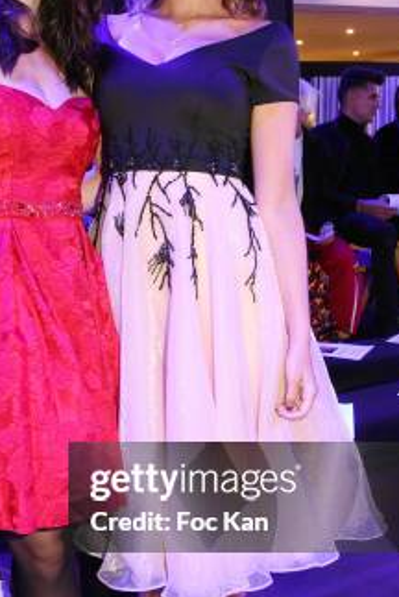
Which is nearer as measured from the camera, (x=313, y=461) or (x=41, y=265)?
(x=41, y=265)

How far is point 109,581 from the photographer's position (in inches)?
64.8

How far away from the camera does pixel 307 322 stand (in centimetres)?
167

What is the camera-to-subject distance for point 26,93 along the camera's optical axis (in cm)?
142

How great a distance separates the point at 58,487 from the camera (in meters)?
1.41

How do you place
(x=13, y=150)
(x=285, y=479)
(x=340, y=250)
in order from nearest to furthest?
(x=13, y=150)
(x=285, y=479)
(x=340, y=250)

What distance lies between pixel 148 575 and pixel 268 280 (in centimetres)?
58

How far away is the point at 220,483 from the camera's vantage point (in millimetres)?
1631

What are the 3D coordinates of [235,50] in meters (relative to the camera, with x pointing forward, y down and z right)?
(1.58, -0.44, 0.06)

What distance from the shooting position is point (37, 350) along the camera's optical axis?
140 cm

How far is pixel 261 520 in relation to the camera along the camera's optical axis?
5.59ft

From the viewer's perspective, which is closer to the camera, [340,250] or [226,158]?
[226,158]

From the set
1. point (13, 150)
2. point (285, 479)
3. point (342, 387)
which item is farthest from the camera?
point (342, 387)

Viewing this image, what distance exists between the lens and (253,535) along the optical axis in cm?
168

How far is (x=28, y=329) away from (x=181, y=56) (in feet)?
1.83

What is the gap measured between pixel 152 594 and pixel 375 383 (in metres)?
1.55

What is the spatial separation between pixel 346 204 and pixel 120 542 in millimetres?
3619

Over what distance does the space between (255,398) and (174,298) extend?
0.25m

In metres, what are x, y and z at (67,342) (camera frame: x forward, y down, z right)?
(1.45, 0.07, -0.22)

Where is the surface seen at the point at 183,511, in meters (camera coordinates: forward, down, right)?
(1.62, 0.39, -0.03)

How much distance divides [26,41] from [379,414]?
5.57 ft

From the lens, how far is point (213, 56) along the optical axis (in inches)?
61.6

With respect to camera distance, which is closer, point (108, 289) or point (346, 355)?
point (108, 289)
